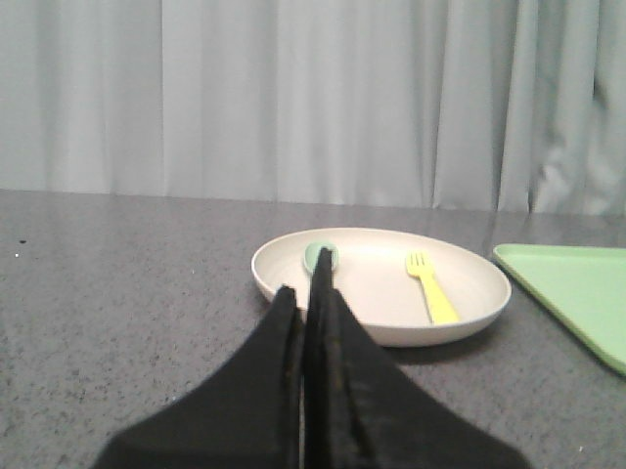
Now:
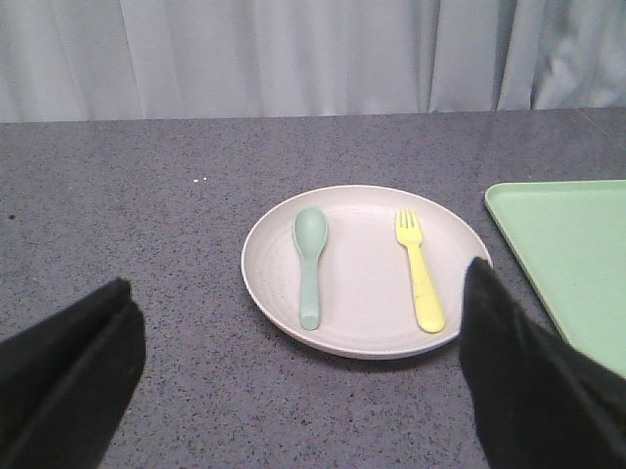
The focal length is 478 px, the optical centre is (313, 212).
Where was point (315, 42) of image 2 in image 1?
[329, 135]
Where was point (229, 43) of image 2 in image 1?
[252, 131]
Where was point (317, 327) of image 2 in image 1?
hidden
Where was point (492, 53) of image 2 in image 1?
[488, 156]
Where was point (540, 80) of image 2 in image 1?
[535, 186]
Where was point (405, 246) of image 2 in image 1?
[417, 277]
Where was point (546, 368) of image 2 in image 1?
on the gripper
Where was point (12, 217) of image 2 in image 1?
[22, 242]
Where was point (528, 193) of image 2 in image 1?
[537, 256]
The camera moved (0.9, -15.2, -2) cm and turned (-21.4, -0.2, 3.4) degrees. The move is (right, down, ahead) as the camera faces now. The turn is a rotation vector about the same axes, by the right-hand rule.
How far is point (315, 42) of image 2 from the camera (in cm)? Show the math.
In image 1: (329, 135)
Lens distortion: small
Without the rotation = (329, 135) rotated by (21.4, 0.2, -3.4) degrees = (322, -71)
Parallax in y = -71 − 42 = -113 px
Pixels from centre = -71 − 212 = -283 px
Depth = (focal length × move down − pixels from centre × move ahead) ÷ parallax = (478 × (-15.2) − (-283) × (-2)) ÷ (-113) = (-7265.6 − 566) ÷ (-113) = -7831.6 ÷ (-113) = 69.3 cm
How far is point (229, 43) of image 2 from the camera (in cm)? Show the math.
In image 1: (252, 131)
Lens distortion: small
Without the rotation = (252, 131) rotated by (21.4, 0.2, -3.4) degrees = (234, -71)
Parallax in y = -71 − 43 = -114 px
Pixels from centre = -71 − 212 = -283 px
Depth = (focal length × move down − pixels from centre × move ahead) ÷ parallax = (478 × (-15.2) − (-283) × (-2)) ÷ (-114) = (-7265.6 − 566) ÷ (-114) = -7831.6 ÷ (-114) = 68.7 cm
